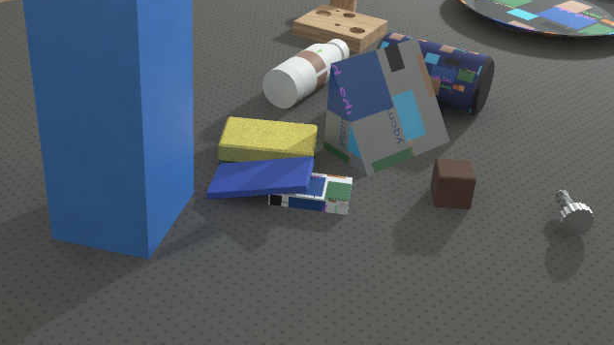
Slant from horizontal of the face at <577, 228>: 90 degrees
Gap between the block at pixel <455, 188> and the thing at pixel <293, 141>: 4 inches
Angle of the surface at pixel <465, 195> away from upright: 0 degrees
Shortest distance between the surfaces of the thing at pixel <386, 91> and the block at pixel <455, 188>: 2 inches
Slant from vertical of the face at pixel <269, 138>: 90 degrees
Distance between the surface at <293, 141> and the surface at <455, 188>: 6 inches
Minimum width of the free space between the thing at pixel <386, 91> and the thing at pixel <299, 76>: 3 inches
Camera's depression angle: 32 degrees
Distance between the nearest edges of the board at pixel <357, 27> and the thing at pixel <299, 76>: 2 inches
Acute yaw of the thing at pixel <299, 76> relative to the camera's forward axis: 28 degrees
